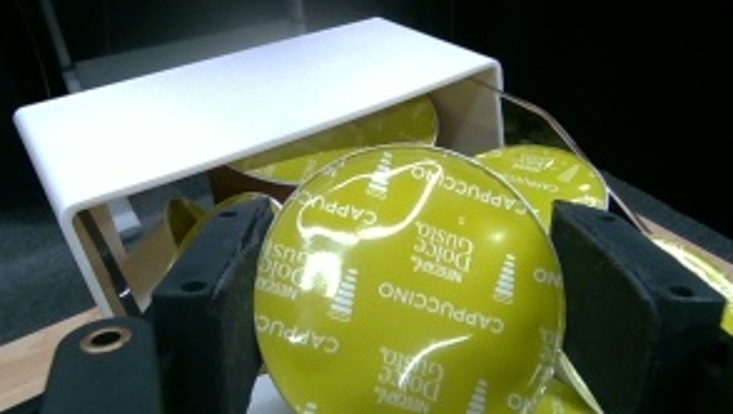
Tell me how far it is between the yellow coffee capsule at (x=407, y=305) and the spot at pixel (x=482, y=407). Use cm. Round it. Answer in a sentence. The real-world distance between the yellow coffee capsule at (x=407, y=305) and the spot at pixel (x=482, y=407) is approximately 2 centimetres.
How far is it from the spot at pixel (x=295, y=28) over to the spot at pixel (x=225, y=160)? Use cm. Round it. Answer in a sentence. The segment joining the spot at pixel (x=295, y=28) and the spot at pixel (x=225, y=160) has a length of 168 centimetres.
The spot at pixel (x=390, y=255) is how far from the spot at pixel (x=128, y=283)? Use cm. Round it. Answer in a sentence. The spot at pixel (x=128, y=283) and the spot at pixel (x=390, y=255) are 6 centimetres apart.
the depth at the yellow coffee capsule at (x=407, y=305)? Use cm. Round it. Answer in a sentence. Seen from the camera, the yellow coffee capsule at (x=407, y=305) lies at a depth of 9 centimetres.
